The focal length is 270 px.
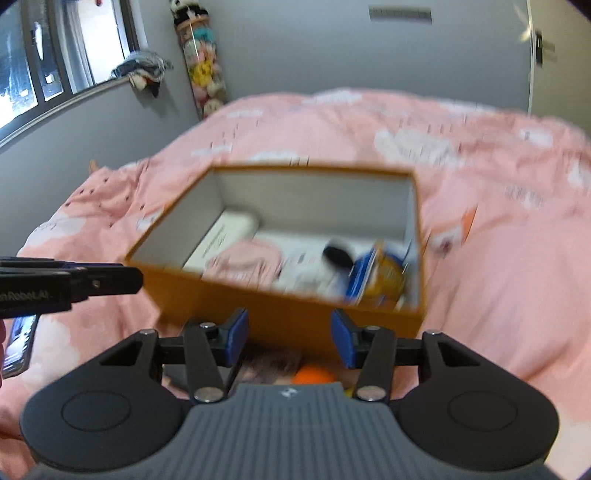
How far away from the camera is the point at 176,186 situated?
587 millimetres

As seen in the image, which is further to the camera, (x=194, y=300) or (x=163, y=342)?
(x=194, y=300)

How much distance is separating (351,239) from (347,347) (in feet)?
1.036

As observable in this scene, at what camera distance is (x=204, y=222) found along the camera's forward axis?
41.3 cm

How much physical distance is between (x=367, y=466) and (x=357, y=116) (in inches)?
27.04

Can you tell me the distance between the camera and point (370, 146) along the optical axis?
0.547 meters

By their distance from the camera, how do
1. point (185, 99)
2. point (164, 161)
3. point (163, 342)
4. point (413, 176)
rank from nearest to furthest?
1. point (163, 342)
2. point (413, 176)
3. point (164, 161)
4. point (185, 99)

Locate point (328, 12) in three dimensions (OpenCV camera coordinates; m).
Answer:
(0.251, -1.630, 1.376)

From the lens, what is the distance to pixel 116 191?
57.1 cm

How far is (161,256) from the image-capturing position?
1.072 feet

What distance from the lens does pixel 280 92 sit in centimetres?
190.2

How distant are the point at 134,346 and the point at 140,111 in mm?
1972

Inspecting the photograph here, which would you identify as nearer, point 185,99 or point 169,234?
point 169,234

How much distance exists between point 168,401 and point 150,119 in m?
2.051

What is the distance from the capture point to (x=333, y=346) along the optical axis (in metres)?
0.232

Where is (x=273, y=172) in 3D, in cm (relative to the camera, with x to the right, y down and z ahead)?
(-2.7, -10.9, 38.3)

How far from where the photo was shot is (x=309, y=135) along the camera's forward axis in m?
0.545

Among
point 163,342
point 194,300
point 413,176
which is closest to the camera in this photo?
point 163,342

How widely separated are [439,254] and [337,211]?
0.518ft

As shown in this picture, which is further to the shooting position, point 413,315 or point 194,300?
point 194,300

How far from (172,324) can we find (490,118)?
1.083 m

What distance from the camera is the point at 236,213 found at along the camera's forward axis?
447 millimetres

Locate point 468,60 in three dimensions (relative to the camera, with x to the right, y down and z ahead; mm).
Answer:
(1195, -1277, 1247)
